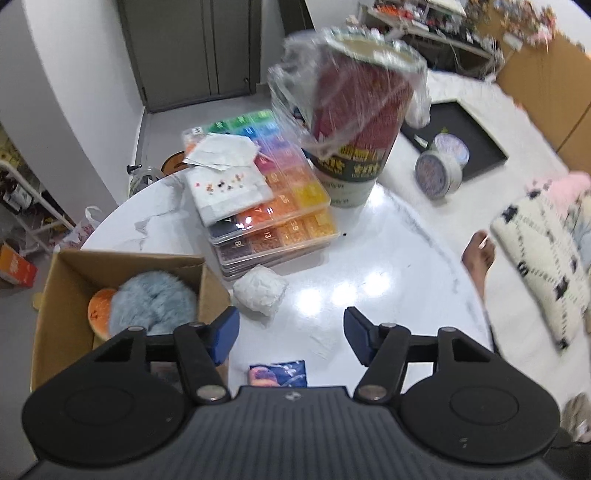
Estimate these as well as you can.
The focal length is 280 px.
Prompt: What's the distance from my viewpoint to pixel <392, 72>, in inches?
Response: Maybe 7.0 inches.

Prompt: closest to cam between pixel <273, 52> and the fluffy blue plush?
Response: That's the fluffy blue plush.

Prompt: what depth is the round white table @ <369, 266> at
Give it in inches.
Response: About 12.3 inches.

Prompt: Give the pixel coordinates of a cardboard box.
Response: <67, 273>

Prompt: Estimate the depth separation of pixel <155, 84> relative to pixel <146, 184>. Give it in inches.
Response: Around 12.2 inches deeper.

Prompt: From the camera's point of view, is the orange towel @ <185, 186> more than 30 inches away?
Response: I can't spot any orange towel.

